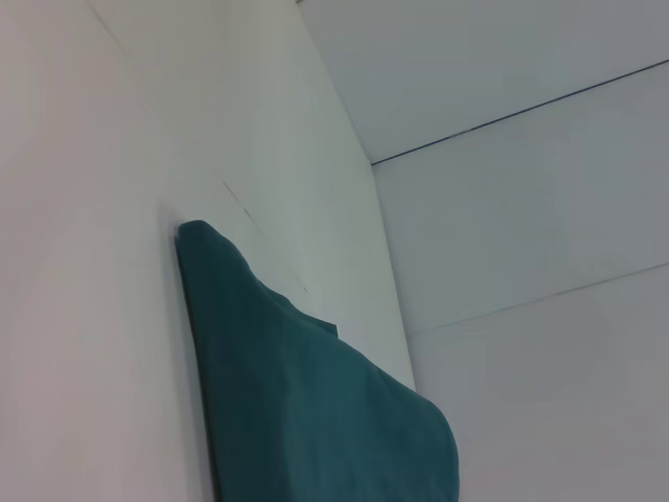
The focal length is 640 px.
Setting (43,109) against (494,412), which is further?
(494,412)

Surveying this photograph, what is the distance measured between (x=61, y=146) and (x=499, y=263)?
856mm

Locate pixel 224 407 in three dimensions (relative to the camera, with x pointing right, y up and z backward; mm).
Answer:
(-51, -75, -314)

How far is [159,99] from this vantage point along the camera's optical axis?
385 millimetres

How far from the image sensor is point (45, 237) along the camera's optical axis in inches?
9.64

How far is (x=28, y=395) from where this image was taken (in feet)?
0.696

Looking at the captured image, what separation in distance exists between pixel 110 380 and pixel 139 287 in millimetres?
54

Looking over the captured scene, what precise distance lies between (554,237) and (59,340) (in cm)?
90.6

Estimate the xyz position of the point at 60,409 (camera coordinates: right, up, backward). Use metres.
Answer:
(-0.093, -0.054, -0.224)

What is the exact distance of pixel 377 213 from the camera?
1134 mm

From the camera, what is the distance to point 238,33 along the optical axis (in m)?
0.602

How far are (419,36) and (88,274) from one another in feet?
2.808

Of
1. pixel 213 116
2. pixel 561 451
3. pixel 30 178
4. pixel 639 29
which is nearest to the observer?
pixel 30 178

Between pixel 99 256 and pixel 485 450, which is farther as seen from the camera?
pixel 485 450

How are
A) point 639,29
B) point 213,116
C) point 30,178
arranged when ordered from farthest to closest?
point 639,29, point 213,116, point 30,178

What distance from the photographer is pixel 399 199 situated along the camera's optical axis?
1170 millimetres

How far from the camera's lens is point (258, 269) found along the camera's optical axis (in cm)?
46.0

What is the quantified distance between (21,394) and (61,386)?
0.020 meters

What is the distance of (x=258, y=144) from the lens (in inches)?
21.98

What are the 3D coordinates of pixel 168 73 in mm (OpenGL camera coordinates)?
(-102, 117, -411)

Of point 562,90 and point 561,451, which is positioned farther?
point 562,90

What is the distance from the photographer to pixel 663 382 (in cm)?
85.8

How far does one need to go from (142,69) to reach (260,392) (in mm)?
201
